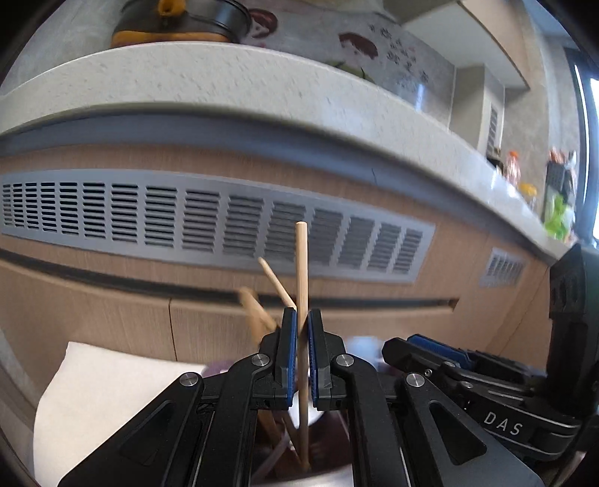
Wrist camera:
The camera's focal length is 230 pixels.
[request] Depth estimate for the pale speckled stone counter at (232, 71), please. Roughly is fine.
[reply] about 12 cm
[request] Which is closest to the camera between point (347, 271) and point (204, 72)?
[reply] point (204, 72)
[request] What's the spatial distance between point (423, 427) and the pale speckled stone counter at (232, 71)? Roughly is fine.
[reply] about 20 cm
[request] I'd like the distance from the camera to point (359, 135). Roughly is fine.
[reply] about 16 cm
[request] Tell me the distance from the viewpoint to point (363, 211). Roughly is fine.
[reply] about 21 cm
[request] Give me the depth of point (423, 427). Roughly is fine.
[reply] about 4 cm
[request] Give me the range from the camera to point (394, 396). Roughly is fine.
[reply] about 6 cm
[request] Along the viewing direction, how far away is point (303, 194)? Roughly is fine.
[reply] about 19 cm
